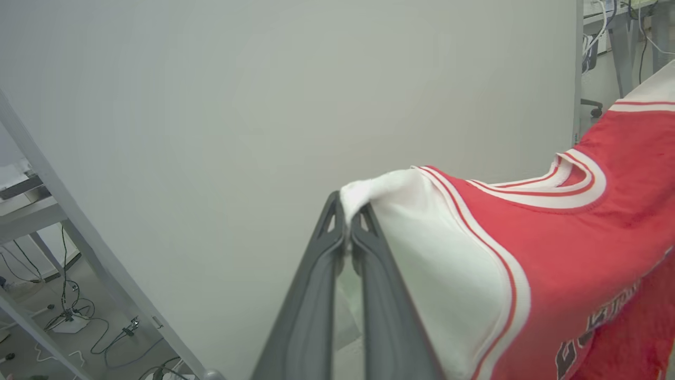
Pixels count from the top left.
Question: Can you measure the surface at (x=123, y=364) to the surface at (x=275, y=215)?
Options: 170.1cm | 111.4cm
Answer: 111.4cm

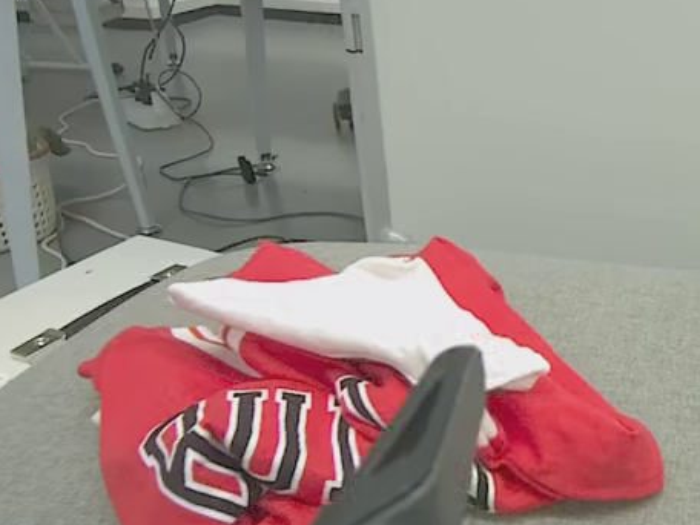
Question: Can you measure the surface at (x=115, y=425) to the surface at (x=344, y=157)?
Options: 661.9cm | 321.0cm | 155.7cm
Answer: 155.7cm

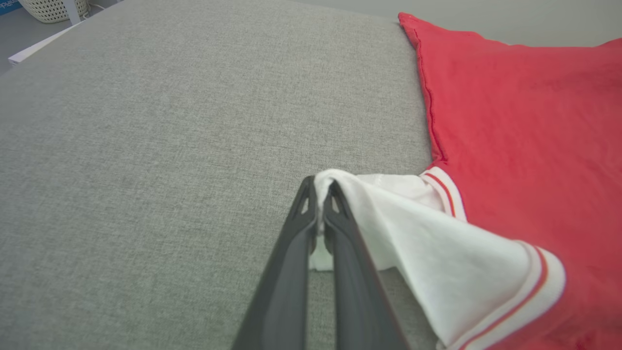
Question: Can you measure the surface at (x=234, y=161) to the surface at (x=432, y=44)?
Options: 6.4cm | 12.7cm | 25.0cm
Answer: 25.0cm

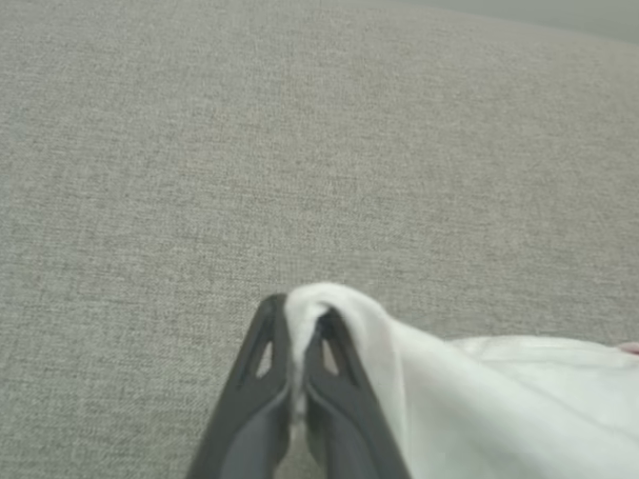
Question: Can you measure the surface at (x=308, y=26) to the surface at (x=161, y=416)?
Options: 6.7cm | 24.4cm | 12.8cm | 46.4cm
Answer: 24.4cm

